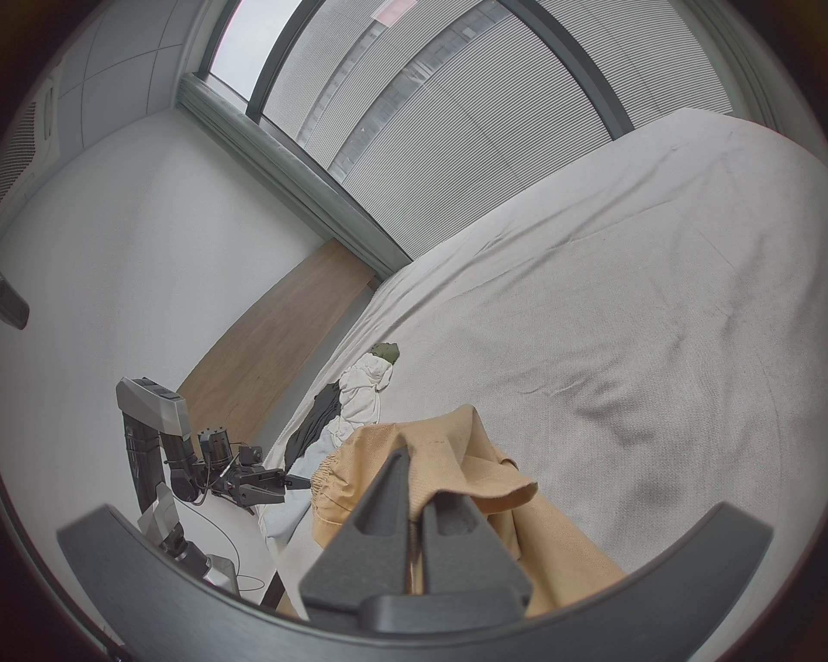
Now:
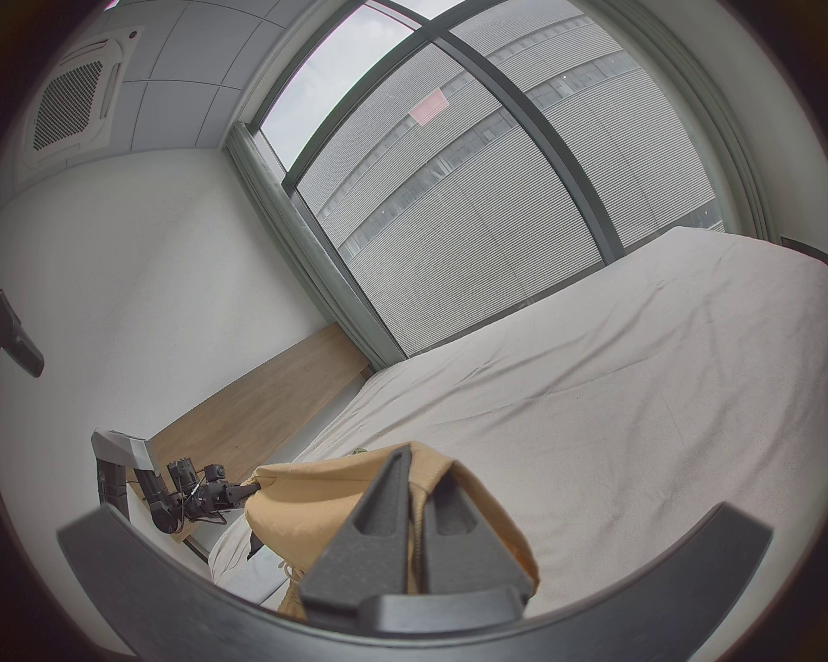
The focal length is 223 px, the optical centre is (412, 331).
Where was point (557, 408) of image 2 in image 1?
[583, 250]
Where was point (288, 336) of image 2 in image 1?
[287, 260]
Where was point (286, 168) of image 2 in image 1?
[247, 98]
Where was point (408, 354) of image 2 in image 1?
[414, 257]
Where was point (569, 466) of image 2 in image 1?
[611, 296]
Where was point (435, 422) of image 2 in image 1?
[451, 296]
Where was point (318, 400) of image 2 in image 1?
[330, 316]
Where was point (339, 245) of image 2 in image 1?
[321, 157]
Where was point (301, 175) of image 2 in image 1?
[264, 99]
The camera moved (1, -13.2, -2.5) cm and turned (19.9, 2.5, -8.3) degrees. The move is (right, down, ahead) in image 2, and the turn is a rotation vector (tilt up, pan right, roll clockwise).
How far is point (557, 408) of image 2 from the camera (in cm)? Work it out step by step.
In image 1: (583, 250)
Lens distortion: too large to triangulate
Estimated depth ≈ 38.1 cm
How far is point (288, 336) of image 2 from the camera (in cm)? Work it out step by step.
In image 1: (287, 260)
Lens distortion: too large to triangulate
Estimated depth ≈ 132.1 cm
